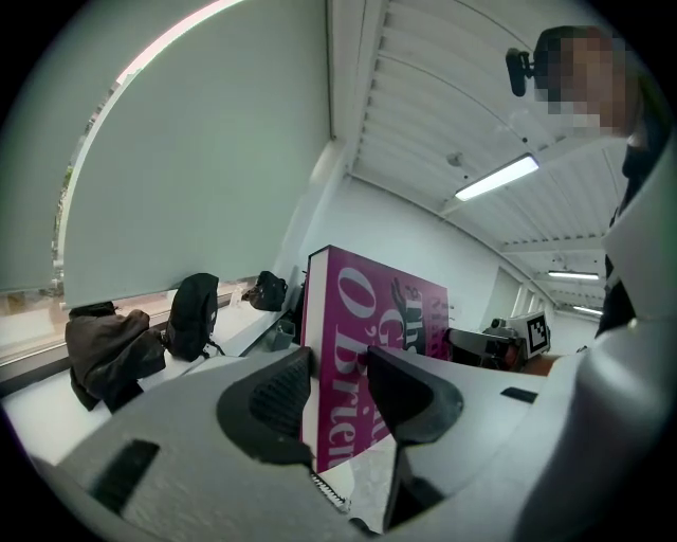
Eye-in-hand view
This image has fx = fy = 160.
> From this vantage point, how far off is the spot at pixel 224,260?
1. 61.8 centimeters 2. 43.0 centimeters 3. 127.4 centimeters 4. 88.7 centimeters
4. 88.7 centimeters
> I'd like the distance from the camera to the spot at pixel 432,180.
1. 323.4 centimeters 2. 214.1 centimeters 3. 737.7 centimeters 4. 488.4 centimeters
2. 214.1 centimeters
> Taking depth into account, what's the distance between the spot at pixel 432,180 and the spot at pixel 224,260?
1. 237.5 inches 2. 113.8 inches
2. 113.8 inches
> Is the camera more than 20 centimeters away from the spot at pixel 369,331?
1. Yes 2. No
2. No
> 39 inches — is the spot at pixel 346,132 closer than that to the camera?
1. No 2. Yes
1. No
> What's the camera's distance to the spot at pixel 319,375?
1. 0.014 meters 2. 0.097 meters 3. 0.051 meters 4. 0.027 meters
2. 0.097 meters
